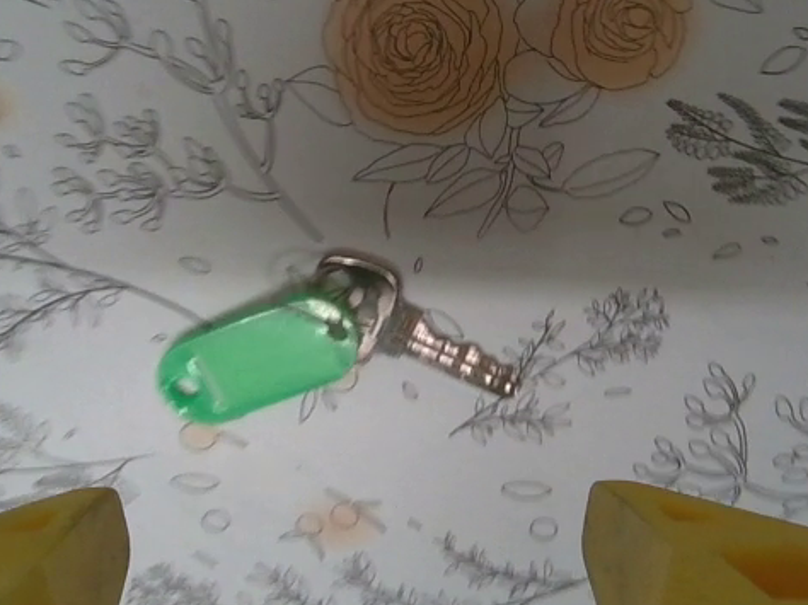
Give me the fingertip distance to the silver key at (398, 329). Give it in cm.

6.2 centimeters

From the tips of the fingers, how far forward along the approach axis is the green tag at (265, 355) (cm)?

5.6 centimeters

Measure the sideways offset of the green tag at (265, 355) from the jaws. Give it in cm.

1.9 centimeters left

